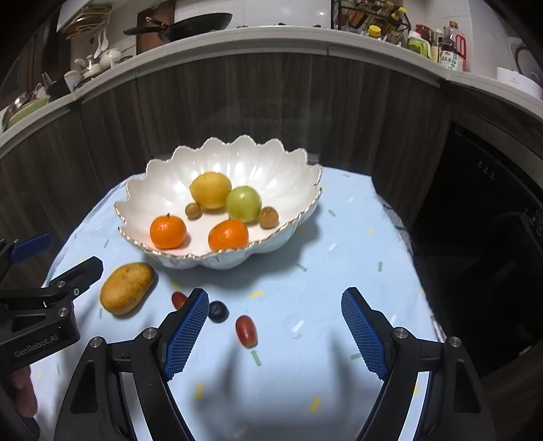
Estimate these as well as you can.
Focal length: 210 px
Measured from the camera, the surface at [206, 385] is 138 mm away.
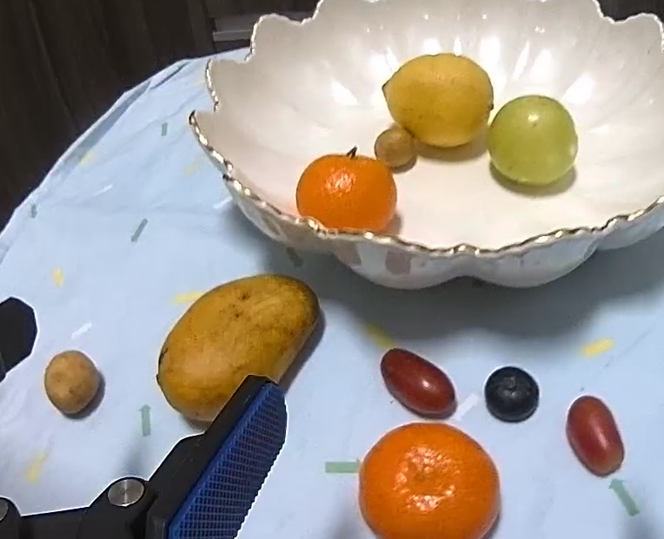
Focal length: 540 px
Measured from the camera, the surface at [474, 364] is 212 mm away.
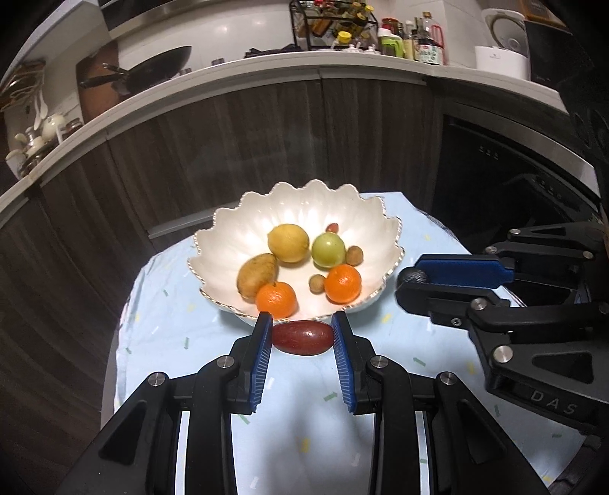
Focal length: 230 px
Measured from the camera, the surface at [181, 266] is 373 mm away.
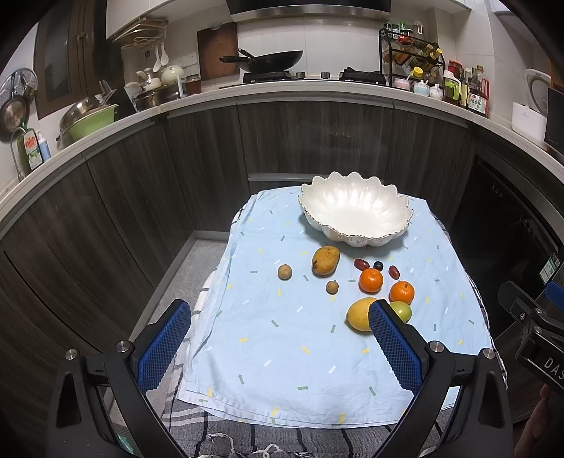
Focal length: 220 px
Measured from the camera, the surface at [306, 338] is 316 mm away.
